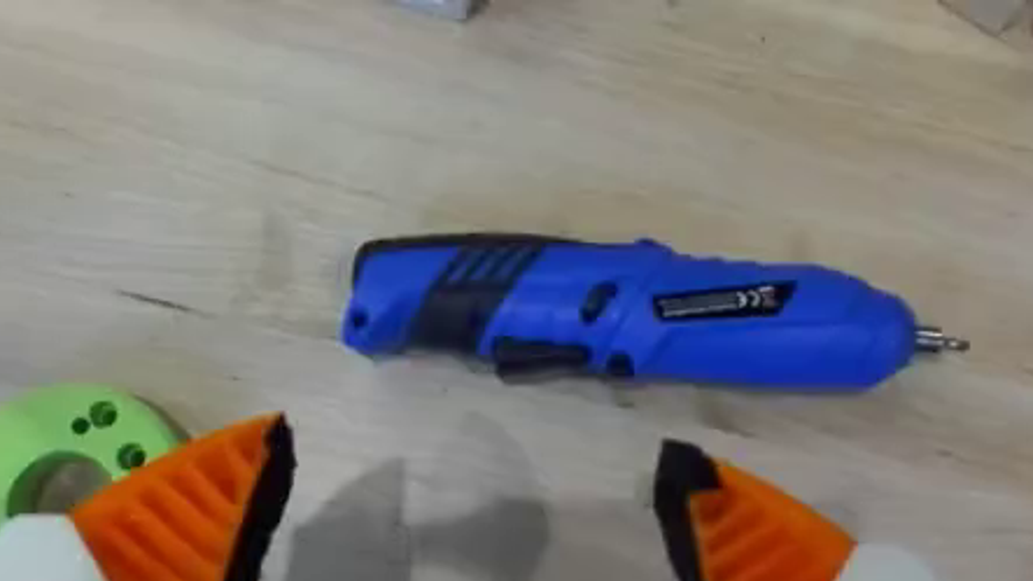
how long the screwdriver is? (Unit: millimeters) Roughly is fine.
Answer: 199 mm.
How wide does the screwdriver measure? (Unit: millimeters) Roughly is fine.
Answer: 48 mm.
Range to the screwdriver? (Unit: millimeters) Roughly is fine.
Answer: 291 mm.
